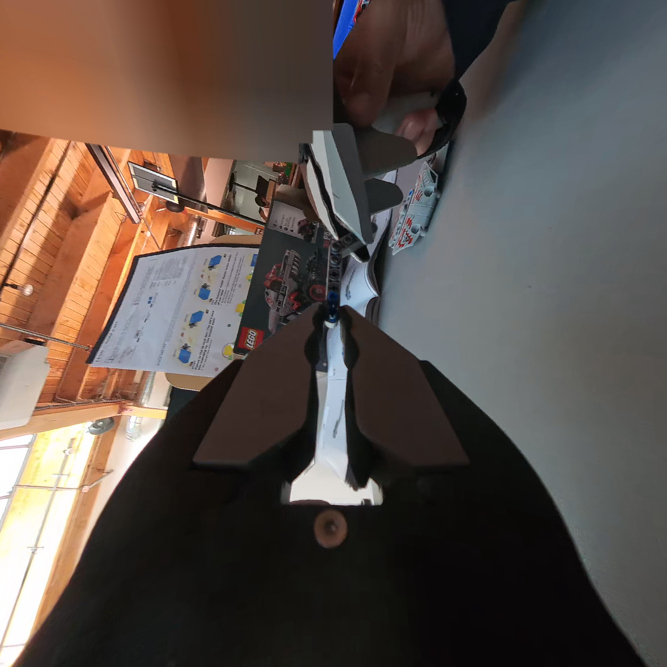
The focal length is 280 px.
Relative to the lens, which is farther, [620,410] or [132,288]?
[132,288]

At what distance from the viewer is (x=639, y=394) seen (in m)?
0.095

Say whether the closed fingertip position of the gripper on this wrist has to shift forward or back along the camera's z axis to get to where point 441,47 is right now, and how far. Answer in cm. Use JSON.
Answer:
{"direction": "forward", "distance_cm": 3.5}

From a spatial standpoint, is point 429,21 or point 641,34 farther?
point 429,21

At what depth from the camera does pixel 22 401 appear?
2.479 metres

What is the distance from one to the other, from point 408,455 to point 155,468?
5.8cm

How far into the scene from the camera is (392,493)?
5.8 cm

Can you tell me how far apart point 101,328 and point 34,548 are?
394.6 cm

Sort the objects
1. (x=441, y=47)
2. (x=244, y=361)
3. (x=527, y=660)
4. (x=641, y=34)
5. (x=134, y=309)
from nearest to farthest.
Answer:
(x=527, y=660) < (x=244, y=361) < (x=641, y=34) < (x=441, y=47) < (x=134, y=309)

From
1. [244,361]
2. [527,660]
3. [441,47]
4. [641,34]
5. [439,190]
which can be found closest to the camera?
[527,660]

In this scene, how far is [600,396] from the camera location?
0.345 feet

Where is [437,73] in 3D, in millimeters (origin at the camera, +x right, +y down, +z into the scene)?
(73, -183, 196)

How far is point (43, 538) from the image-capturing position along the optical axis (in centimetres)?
486.7

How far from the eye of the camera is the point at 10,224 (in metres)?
2.671

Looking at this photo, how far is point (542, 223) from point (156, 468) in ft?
0.625

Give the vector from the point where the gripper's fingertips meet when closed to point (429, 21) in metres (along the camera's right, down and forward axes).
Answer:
(0.060, -0.178, 0.021)

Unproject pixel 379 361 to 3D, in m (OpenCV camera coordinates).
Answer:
(0.016, 0.009, 0.094)

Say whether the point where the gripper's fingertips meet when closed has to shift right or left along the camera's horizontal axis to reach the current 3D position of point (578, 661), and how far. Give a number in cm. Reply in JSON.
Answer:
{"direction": "right", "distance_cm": 3.3}

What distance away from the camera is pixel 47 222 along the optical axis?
344.6 cm

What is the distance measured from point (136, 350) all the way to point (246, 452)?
636mm

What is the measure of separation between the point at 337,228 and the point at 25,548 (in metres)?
7.902

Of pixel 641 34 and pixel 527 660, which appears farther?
pixel 641 34

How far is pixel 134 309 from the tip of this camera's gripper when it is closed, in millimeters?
656

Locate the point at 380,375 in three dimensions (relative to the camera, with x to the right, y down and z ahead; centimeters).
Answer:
(1.5, 1.3, 8.9)

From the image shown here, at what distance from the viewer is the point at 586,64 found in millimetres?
143

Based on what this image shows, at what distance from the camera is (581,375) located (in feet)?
0.369

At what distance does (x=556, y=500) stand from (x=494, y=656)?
0.333ft
